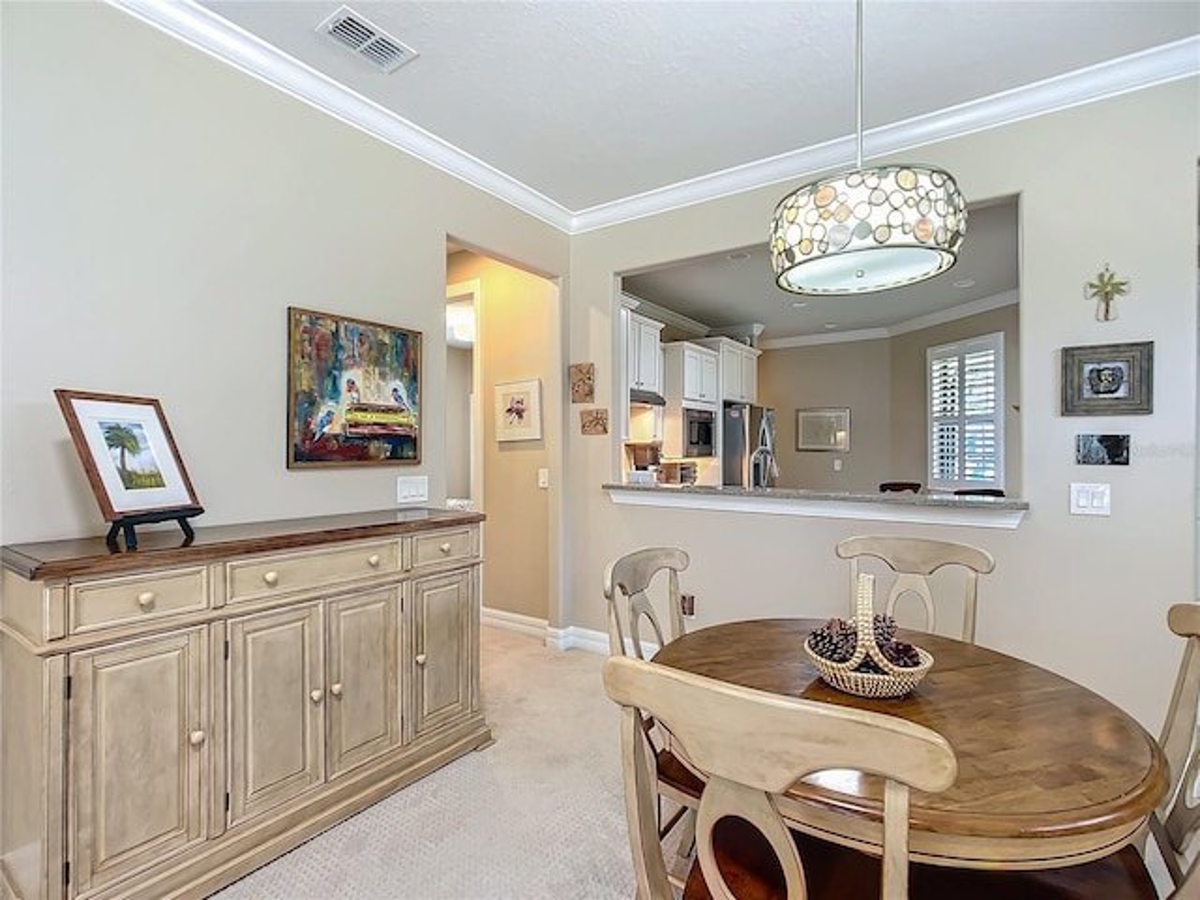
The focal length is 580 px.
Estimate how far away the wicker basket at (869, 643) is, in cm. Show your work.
Endpoints: (856, 578), (927, 673)
True span ≈ 27.7 cm
Span in pixels = √((927 - 856)² + (673 - 578)²) = 119 px
Depth = focal length · true span / span in pixels = 580 · 27.7 / 119 = 135.0 cm
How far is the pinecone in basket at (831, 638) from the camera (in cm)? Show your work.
Endpoints: (806, 641), (857, 640)
True span ≈ 12.9 cm
Span in pixels = √((857 - 806)² + (641 - 640)²) = 51 px
Depth = focal length · true span / span in pixels = 580 · 12.9 / 51 = 146.7 cm
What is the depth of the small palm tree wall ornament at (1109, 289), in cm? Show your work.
Endpoints: (1094, 313), (1129, 282)
True span ≈ 19.2 cm
Span in pixels = √((1129 - 1094)² + (313 - 282)²) = 47 px
Depth = focal length · true span / span in pixels = 580 · 19.2 / 47 = 236.9 cm
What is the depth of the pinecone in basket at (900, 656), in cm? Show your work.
Endpoints: (878, 648), (921, 660)
True span ≈ 11.0 cm
Span in pixels = √((921 - 878)² + (660 - 648)²) = 45 px
Depth = focal length · true span / span in pixels = 580 · 11.0 / 45 = 141.8 cm
